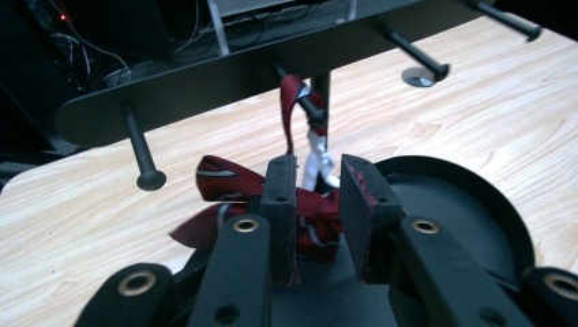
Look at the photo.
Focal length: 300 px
camera range to the rack at 206,82 ... 5.0 inches
the spot at pixel 102,94 distance from lens ... 4.3 inches
viewer distance to the spot at pixel 367,60 ... 17.9 inches
depth at the red striped ribbon at 225,184 ... 6.1 inches
Euclidean distance the red striped ribbon at 225,184 to the spot at pixel 102,94 ... 2.7 inches
distance the spot at pixel 111,34 to the rack at 206,82 ... 71.5 inches
